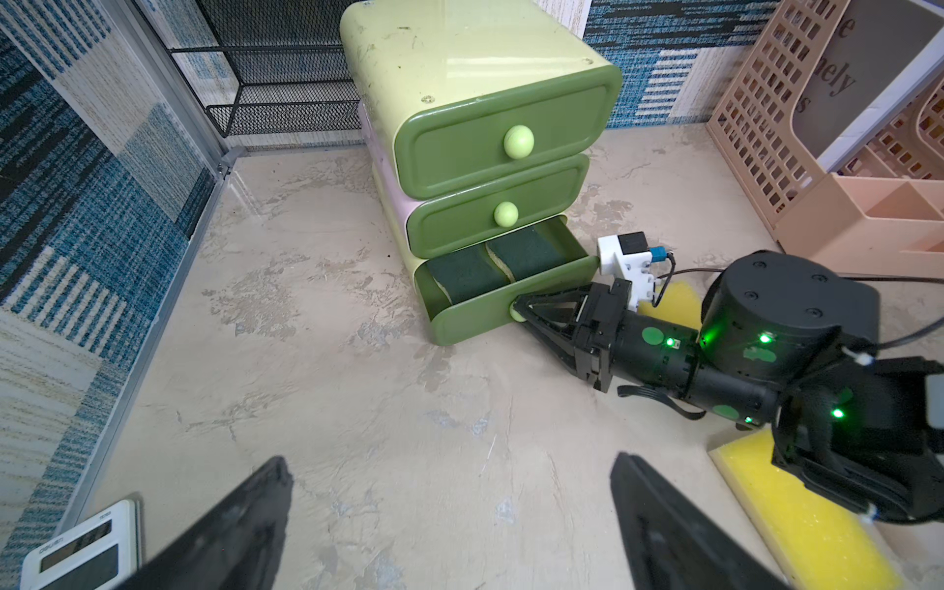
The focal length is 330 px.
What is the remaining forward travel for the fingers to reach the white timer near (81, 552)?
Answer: about 0.09 meters
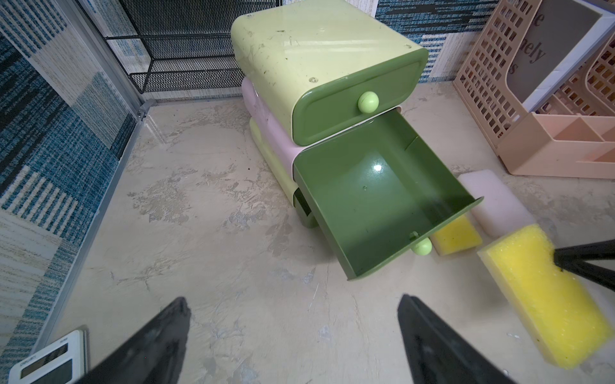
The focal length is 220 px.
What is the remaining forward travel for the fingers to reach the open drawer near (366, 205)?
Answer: about 0.20 meters
